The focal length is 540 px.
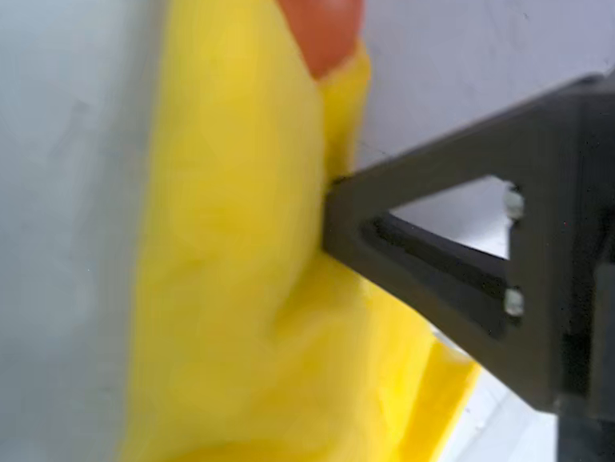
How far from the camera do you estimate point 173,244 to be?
129mm

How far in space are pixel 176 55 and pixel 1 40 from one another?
0.04 metres

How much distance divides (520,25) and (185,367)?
6.40 inches

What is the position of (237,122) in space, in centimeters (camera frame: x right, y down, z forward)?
(-1.3, -2.2, 12.8)

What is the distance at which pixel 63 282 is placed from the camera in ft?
0.47

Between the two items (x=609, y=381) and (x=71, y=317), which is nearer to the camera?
(x=609, y=381)

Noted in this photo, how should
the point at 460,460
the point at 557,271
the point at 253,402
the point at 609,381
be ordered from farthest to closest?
1. the point at 460,460
2. the point at 253,402
3. the point at 557,271
4. the point at 609,381

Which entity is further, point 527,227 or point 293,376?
point 293,376

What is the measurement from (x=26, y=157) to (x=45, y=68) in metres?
0.02

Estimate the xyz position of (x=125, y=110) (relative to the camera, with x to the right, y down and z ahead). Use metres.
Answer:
(-0.039, -0.026, 0.147)

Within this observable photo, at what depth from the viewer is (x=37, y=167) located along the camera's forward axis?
141mm

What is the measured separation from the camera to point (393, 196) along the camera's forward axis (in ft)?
0.43

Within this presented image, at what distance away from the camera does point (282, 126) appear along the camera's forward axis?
13.4 centimetres

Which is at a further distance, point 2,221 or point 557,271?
point 2,221

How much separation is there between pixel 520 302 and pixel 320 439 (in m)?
0.06

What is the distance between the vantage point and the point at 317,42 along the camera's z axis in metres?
0.15

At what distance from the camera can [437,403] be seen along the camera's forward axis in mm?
170

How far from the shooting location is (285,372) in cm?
13.1

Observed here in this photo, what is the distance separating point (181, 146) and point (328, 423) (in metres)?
0.07

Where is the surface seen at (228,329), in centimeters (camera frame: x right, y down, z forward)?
(-1.5, 2.0, 12.6)

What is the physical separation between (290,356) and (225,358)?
14 mm

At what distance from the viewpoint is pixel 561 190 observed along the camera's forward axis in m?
0.10

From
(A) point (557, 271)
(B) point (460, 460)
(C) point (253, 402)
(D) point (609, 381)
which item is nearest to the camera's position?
(D) point (609, 381)
